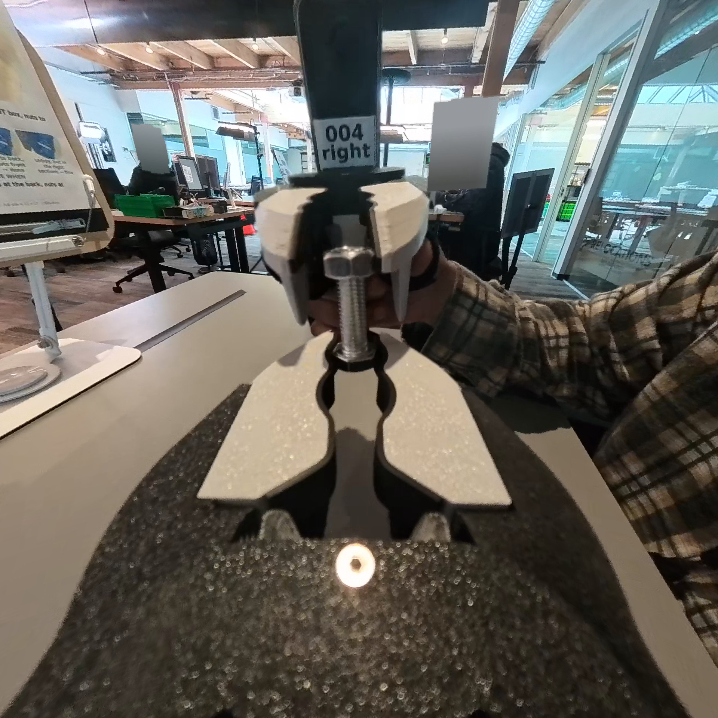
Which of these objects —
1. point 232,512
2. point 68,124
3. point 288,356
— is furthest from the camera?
point 68,124

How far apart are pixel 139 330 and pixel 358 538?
50.2 cm

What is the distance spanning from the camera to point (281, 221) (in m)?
0.107

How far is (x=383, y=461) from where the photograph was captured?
0.072 m

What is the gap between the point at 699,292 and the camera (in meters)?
0.260

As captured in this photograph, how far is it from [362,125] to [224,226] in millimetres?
2759

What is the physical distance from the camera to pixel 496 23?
285.0 centimetres

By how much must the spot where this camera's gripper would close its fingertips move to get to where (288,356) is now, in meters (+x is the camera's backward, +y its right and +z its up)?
(0.036, -0.025, -0.009)

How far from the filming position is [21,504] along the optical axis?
0.777 ft

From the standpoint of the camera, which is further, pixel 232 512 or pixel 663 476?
pixel 663 476

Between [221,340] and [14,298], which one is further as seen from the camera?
[14,298]

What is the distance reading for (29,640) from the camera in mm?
169

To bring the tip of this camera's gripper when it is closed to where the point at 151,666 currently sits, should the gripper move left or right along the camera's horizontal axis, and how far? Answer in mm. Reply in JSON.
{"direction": "left", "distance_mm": 26}

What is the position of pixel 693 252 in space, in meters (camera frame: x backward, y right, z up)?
(-2.137, 2.371, 0.752)

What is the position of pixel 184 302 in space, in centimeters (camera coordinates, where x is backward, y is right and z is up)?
(-63.4, -36.7, 11.9)

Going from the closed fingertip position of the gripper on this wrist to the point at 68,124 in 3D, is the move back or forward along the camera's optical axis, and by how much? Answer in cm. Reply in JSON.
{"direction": "forward", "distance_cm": 21.8}

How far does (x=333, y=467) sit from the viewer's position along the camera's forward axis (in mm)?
76

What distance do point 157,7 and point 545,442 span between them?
18.661ft

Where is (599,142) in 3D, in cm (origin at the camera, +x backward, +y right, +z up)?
(-323.6, 258.5, 232.4)

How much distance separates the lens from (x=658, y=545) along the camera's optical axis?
0.255 metres

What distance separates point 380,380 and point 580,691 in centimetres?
7.7

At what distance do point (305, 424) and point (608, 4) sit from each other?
5.971 metres

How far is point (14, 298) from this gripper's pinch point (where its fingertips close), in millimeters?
3890

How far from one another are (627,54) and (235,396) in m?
5.329

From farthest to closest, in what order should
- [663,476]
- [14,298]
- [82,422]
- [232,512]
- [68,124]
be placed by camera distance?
[14,298]
[68,124]
[82,422]
[663,476]
[232,512]

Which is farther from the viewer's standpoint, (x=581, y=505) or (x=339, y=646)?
(x=581, y=505)

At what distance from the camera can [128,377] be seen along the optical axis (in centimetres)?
39.0
